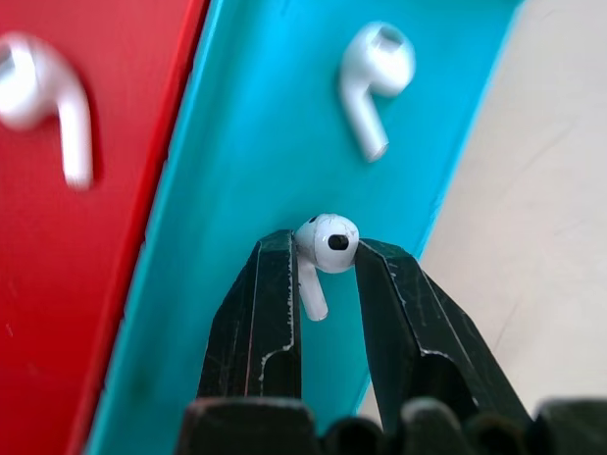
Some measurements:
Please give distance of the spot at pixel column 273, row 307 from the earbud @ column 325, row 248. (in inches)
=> roughly 1.2 in
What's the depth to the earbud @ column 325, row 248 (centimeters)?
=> roughly 9.4 cm
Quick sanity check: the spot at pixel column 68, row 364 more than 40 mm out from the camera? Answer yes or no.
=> yes
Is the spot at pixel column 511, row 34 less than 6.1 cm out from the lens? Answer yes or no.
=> no
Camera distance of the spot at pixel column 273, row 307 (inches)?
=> roughly 2.6 in
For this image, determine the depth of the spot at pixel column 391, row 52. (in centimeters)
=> roughly 9.2 cm
